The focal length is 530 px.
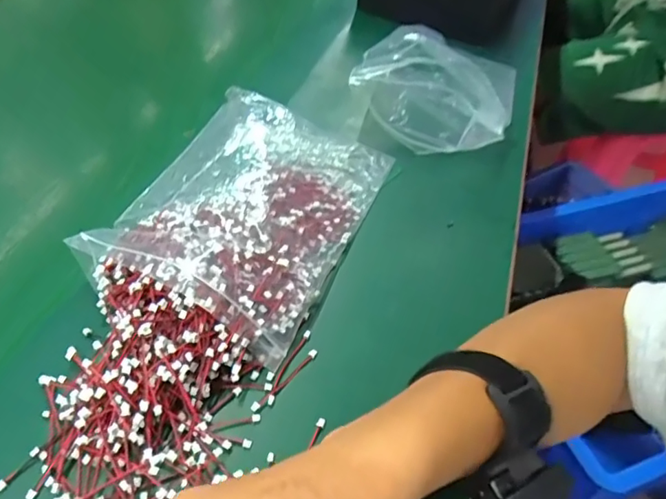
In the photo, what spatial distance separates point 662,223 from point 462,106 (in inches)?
24.00

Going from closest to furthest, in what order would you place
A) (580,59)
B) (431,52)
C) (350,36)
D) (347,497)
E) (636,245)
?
(347,497), (431,52), (350,36), (636,245), (580,59)

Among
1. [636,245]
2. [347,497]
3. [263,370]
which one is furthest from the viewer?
[636,245]

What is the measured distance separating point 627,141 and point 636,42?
0.681 ft

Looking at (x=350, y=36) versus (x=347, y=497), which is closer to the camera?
(x=347, y=497)

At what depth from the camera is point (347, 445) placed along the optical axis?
0.757ft

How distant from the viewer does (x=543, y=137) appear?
1.21m

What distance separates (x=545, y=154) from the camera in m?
1.25

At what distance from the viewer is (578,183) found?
1.21m

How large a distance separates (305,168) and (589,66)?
93.1cm

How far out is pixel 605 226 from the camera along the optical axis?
89.2 centimetres

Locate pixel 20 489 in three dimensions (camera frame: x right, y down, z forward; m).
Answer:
(-0.166, 0.128, 0.283)

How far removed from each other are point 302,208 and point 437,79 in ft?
0.64

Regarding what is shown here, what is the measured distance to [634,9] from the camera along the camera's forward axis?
1.27m

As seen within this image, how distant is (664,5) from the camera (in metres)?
1.23

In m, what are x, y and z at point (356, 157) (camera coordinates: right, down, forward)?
(0.022, -0.088, 0.505)

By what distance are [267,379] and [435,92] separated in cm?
33.2

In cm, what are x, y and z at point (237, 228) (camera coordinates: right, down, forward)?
(-6.9, -1.5, 38.2)

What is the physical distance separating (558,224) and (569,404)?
2.042ft

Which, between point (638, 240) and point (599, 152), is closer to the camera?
point (638, 240)

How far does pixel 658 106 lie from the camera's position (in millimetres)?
1110

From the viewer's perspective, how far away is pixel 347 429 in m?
0.25

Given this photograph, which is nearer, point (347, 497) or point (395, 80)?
point (347, 497)
